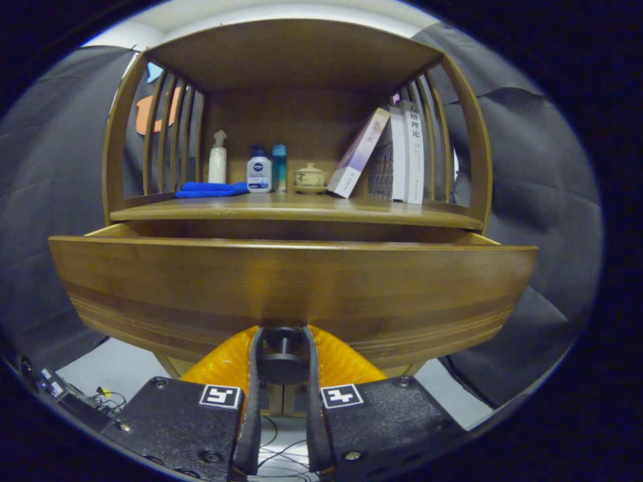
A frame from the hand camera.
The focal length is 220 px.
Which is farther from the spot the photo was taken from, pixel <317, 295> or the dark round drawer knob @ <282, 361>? pixel <317, 295>
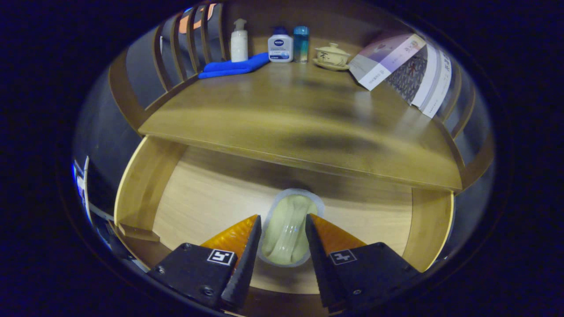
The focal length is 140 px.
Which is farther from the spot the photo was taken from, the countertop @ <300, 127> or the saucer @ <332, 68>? saucer
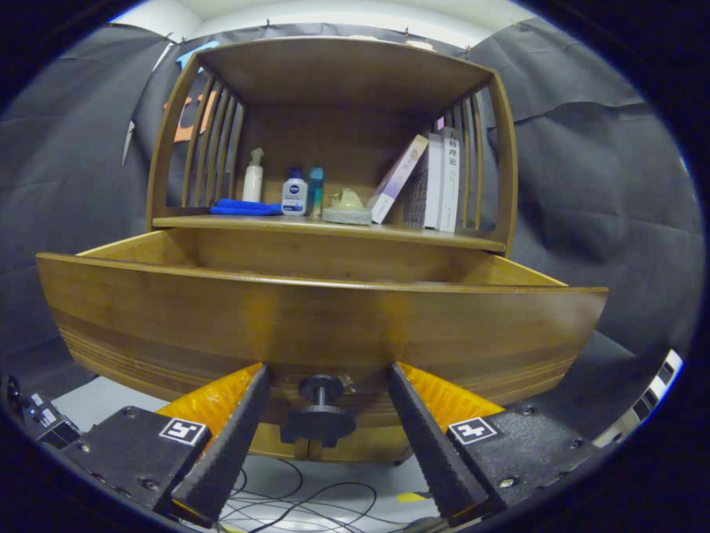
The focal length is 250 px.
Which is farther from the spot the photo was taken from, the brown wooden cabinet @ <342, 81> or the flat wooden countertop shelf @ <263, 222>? brown wooden cabinet
